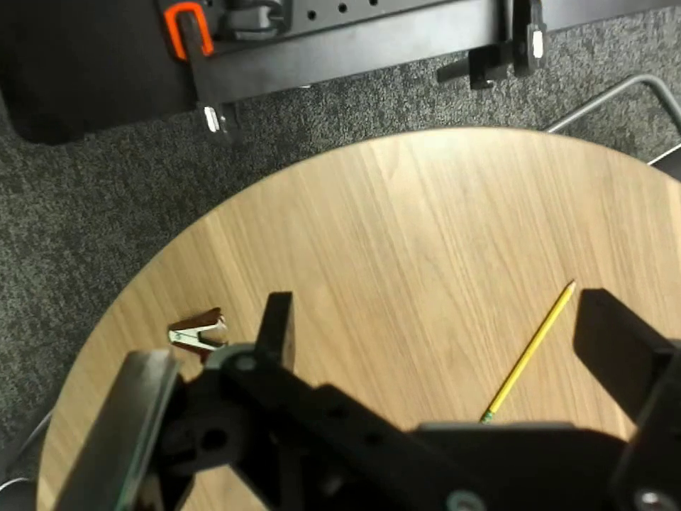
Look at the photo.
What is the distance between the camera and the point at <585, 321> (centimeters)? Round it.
16 cm.
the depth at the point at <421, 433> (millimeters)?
98 mm.
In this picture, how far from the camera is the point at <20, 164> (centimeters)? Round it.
115 cm.
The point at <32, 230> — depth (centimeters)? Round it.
119 cm.
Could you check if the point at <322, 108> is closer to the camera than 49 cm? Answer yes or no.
No.
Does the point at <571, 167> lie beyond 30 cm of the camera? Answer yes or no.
Yes.
